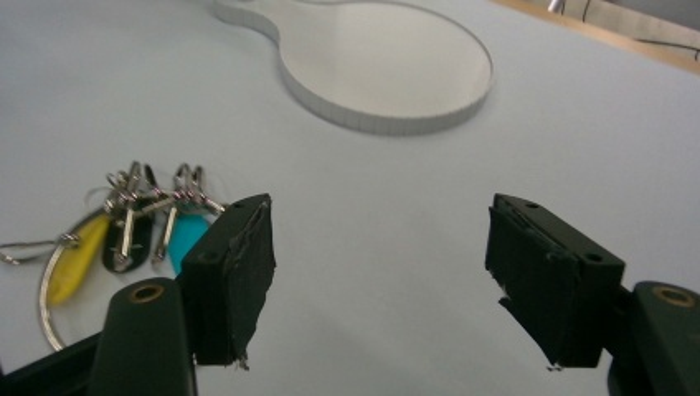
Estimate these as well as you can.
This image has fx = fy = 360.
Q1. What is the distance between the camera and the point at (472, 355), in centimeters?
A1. 16 cm

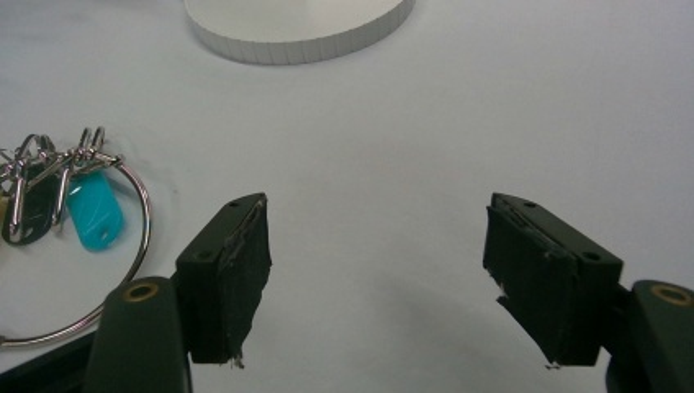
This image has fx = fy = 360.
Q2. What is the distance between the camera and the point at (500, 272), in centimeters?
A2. 9 cm

